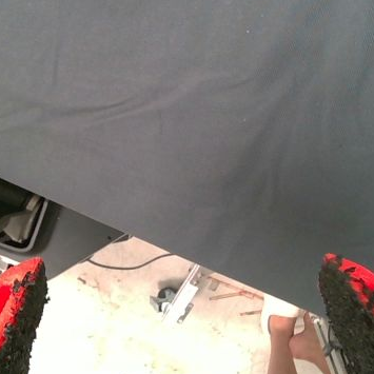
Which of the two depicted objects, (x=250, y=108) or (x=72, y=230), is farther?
(x=72, y=230)

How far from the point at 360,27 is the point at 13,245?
96.4cm

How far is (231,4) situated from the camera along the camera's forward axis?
9.23 inches

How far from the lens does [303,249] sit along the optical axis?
303 millimetres

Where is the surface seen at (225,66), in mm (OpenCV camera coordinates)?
(24, -75, 251)

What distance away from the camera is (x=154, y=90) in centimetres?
25.9

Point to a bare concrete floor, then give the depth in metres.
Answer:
(155,348), 1.591 metres

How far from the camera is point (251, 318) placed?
1534 mm

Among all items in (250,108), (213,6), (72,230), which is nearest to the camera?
(213,6)

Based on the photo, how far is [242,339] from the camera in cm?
157.2

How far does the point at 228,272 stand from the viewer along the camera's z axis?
0.316m

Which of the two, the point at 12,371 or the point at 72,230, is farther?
the point at 72,230

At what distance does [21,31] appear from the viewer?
24.5 centimetres

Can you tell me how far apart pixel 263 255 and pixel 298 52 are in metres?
0.146

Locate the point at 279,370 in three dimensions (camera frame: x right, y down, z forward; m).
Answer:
(0.277, 0.553, 1.282)

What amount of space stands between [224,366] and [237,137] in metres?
1.538

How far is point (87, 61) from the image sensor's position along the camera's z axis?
25.3 cm
